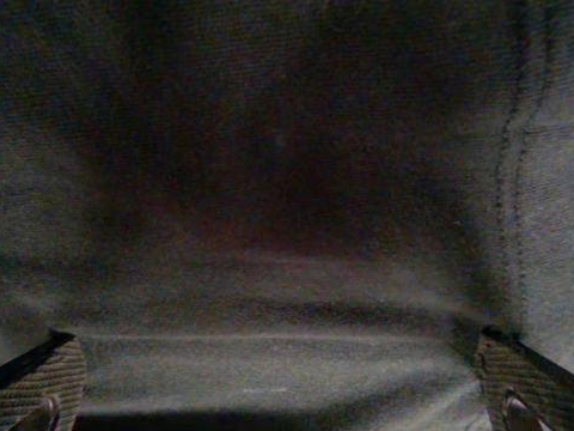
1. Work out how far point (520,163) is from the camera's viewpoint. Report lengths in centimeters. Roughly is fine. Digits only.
7
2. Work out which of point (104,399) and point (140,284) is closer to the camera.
point (140,284)
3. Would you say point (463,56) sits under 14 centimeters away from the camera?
yep
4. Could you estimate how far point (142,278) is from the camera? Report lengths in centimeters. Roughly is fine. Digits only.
9
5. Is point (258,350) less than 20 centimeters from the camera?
yep
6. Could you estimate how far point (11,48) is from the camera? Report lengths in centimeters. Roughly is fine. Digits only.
6
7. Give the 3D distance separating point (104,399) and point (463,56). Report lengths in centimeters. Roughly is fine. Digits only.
13
